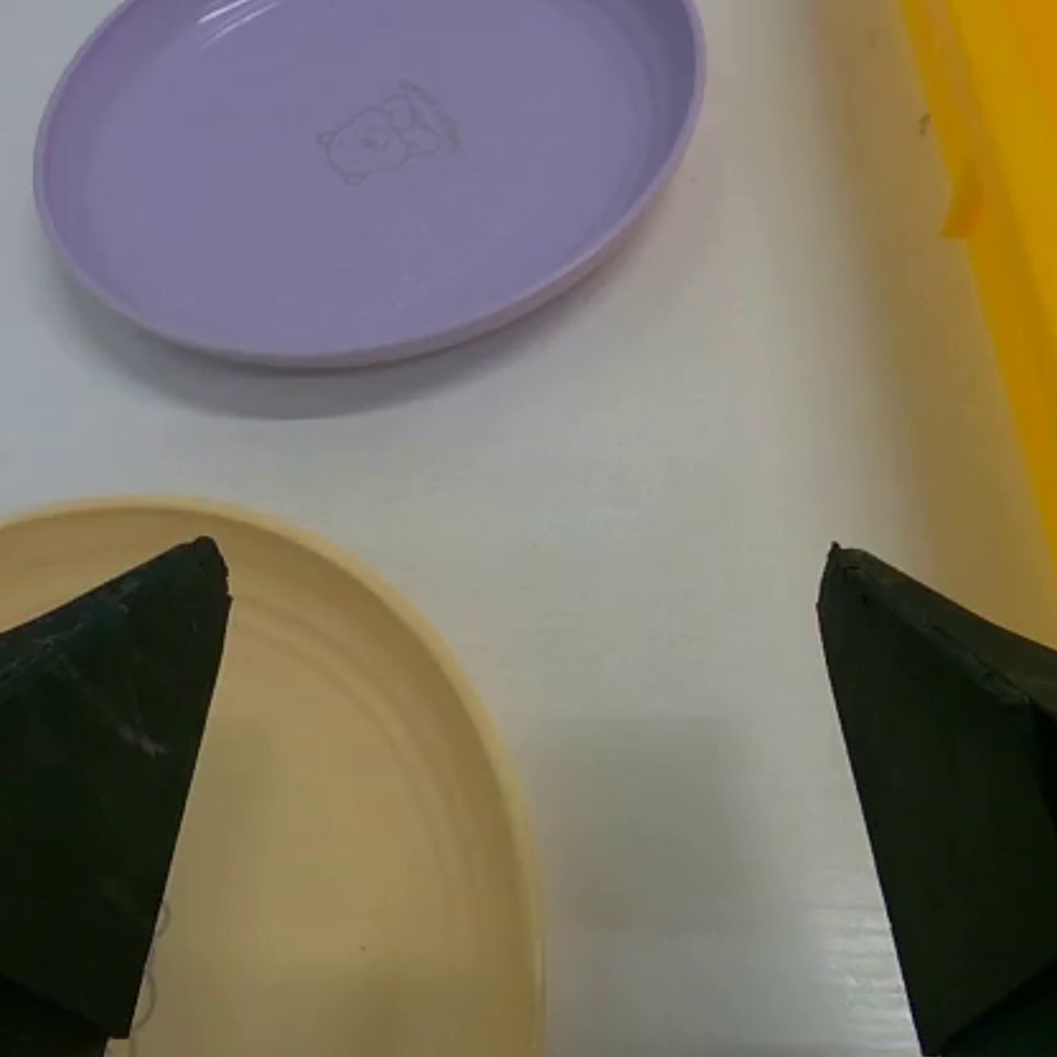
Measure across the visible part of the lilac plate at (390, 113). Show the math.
Real size ≈ 20.2 cm
Edge pixels: (39, 209), (700, 44)
Size in the image = √((700 - 39)² + (209 - 44)²) = 681 px
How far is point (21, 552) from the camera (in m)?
0.236
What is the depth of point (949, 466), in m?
0.240
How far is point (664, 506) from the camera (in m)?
0.243
